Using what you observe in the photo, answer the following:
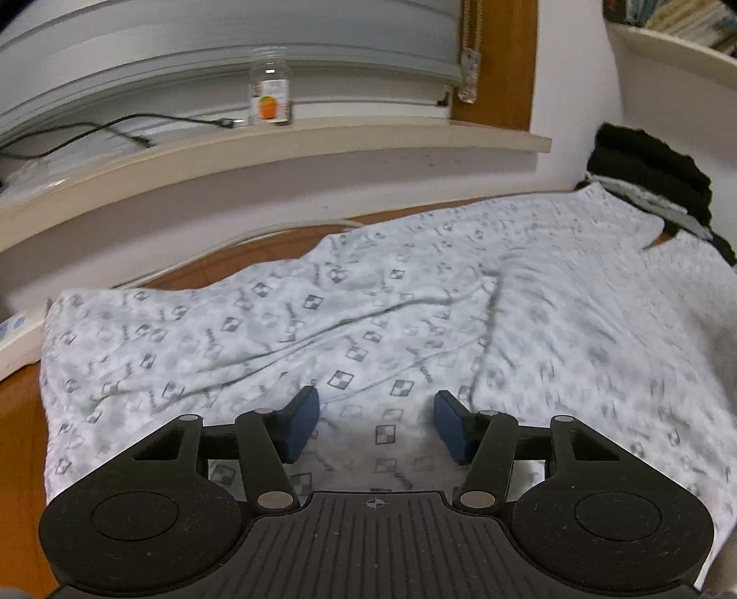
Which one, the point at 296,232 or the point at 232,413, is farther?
the point at 296,232

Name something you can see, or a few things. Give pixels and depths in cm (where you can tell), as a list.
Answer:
- clear jar [271,88]
- black cable [101,126]
- white garment [369,304]: 22.2 cm

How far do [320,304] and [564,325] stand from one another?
0.162 metres

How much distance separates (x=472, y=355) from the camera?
188mm

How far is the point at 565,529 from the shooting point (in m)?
0.045

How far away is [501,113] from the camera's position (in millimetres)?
439

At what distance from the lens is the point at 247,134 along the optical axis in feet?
0.807

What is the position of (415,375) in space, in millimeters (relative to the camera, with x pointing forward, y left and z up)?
(173, -20, -31)

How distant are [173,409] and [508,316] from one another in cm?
20.6

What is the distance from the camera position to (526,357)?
182 mm

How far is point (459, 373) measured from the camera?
175 millimetres

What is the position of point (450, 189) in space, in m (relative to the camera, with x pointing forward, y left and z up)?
(0.459, -0.104, 0.176)

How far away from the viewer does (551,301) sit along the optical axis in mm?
238

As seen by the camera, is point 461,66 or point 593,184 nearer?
point 461,66

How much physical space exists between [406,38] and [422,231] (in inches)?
11.76

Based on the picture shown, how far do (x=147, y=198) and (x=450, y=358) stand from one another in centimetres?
28.4

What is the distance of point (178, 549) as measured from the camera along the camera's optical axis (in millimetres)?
40
